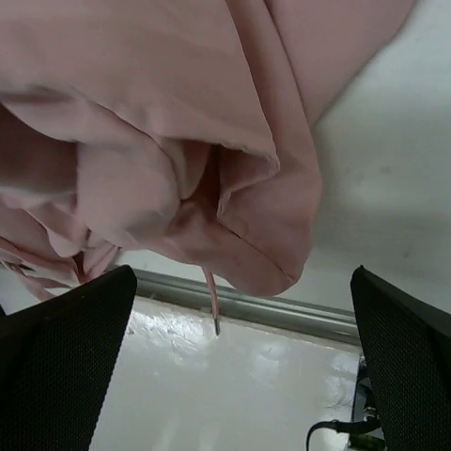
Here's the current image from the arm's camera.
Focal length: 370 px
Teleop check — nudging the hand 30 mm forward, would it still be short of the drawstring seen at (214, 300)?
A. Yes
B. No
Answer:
A
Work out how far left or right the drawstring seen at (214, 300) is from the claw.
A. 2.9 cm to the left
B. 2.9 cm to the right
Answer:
A
